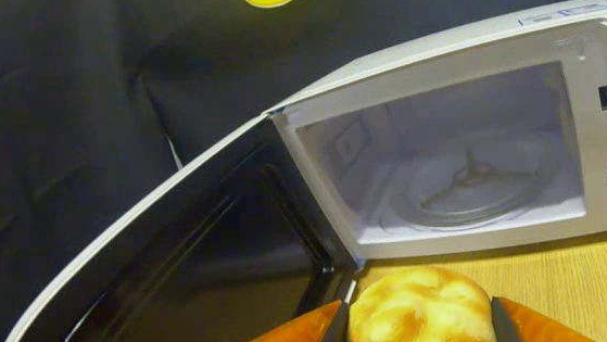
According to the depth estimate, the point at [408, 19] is 59 centimetres from the camera.
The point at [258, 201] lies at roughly 32 centimetres from the camera.
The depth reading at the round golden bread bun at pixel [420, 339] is 10 centimetres.
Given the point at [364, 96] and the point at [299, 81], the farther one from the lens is the point at [299, 81].
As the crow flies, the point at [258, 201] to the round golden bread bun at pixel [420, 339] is 23 centimetres.
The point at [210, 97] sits 90 centimetres from the camera.
